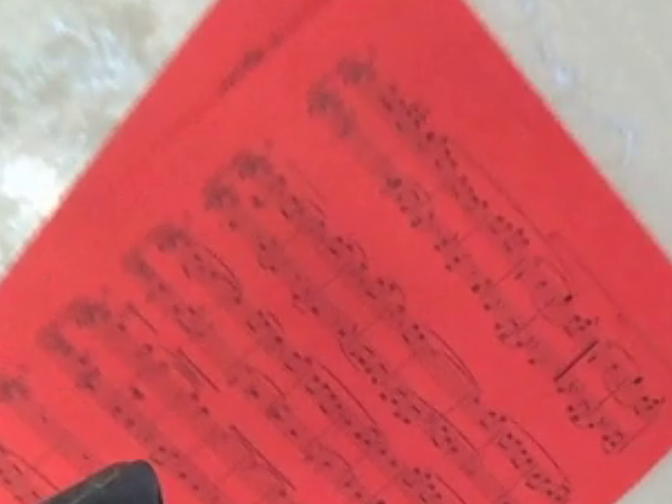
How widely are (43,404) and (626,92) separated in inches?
9.51

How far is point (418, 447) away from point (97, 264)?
0.132m

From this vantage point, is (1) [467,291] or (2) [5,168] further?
(1) [467,291]

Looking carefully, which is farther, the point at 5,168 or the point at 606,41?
the point at 606,41

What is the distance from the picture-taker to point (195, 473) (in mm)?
347

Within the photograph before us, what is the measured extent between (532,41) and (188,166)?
0.134m

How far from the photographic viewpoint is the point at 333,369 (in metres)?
0.354

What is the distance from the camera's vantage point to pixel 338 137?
35.4 centimetres

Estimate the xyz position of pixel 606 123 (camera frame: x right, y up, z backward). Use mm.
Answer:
(104, 49, -370)

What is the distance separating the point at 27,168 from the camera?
1.113 ft

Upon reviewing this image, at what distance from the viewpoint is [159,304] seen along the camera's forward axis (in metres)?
0.345

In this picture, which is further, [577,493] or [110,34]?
[577,493]

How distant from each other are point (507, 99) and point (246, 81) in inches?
3.75

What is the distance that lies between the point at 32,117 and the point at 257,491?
0.149 m

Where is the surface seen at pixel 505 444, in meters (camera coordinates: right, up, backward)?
(0.065, -0.074, -0.363)

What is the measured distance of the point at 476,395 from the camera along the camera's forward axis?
14.23 inches

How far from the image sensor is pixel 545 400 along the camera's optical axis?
0.366 meters

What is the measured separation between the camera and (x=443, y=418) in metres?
0.360

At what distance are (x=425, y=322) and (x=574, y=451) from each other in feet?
0.262

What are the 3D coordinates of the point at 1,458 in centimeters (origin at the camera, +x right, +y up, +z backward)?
(-11.3, -7.1, -33.7)

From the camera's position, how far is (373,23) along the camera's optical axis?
14.03 inches
